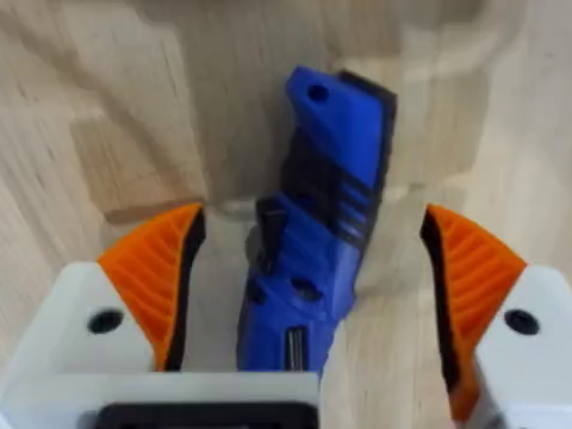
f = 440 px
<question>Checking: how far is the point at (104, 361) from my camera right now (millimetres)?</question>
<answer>119 millimetres</answer>
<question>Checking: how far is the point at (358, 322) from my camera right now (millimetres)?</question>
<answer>259 millimetres</answer>
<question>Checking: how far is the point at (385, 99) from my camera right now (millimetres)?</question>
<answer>160 millimetres</answer>
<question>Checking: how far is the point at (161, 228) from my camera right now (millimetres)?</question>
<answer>174 millimetres</answer>
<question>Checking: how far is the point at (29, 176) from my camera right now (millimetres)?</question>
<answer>184 millimetres</answer>
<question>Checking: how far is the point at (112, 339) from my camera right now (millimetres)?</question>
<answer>126 millimetres</answer>
